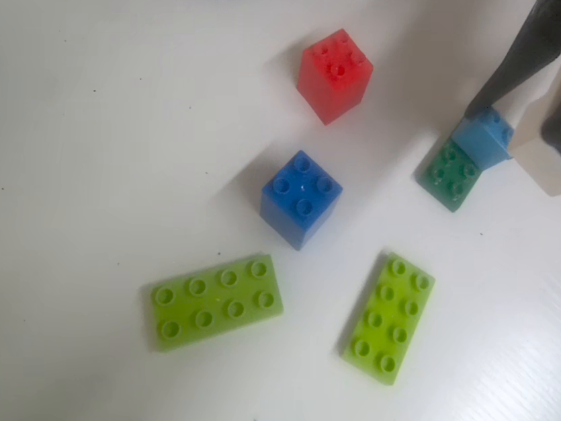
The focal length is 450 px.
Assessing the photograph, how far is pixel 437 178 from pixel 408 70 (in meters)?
0.084

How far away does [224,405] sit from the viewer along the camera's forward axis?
0.787 feet

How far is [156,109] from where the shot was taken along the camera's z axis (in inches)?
11.29

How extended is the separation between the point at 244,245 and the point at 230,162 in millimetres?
49

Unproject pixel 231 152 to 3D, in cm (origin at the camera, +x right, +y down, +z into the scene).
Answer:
(-2.7, -3.3, 28.2)

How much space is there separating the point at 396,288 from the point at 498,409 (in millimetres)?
88

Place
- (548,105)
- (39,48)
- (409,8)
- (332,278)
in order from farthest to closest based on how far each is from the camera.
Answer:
(409,8) → (39,48) → (332,278) → (548,105)

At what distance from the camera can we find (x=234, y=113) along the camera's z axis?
290 mm

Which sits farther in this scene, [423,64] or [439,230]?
[423,64]

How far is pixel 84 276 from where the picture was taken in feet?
0.838

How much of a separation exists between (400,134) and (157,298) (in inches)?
6.84

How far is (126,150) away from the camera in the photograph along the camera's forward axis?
0.278 m

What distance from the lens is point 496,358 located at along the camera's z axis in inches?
9.93

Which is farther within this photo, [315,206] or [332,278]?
[332,278]

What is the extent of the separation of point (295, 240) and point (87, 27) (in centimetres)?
17.9

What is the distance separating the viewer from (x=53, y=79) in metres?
0.288

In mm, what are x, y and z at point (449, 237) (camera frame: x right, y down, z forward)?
(109, 16, 274)

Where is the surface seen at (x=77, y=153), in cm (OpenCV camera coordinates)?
(-10.8, -3.0, 27.5)

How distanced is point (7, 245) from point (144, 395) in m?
0.100

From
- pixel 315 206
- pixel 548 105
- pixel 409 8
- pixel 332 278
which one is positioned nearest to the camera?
pixel 548 105

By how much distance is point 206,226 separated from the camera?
0.267m

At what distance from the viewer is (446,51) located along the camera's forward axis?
0.318 meters

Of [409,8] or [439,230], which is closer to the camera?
[439,230]
